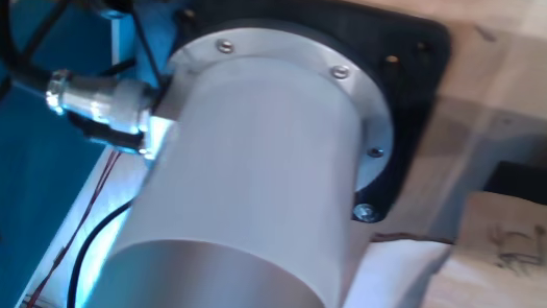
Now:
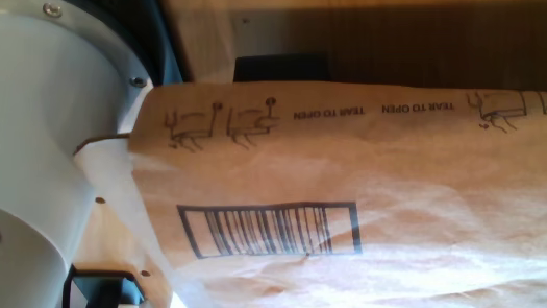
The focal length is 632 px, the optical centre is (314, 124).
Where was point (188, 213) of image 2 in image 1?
out of view
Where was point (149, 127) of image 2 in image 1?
[475, 239]
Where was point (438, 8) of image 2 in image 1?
out of view
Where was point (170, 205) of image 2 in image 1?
out of view
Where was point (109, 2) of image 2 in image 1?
[391, 74]
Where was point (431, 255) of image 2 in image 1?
out of view
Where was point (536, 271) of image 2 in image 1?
out of view
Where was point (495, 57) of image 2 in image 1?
out of view
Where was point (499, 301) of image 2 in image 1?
out of view
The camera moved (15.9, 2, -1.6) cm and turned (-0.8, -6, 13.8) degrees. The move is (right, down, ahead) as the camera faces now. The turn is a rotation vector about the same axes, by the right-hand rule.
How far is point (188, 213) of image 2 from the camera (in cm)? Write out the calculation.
In image 1: out of view, so can't triangulate
Estimated depth ≈ 26.7 cm
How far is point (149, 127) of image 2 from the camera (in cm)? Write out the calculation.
In image 1: (475, 239)
Lens distortion: small
Corrected for the turn = (475, 239) rotated by (0.8, 6, -13.8) degrees = (570, 183)
Parallax in x = 570 − 149 = 421 px
Pixels from centre = 570 − 314 = 256 px
Depth = (focal length × move right − pixels from centre × move ahead) / parallax = (632 × 15.9 − 256 × (-1.6)) / 421 = (10048.8 − (-409.6)) / 421 = 10458.4 / 421 = 24.8 cm
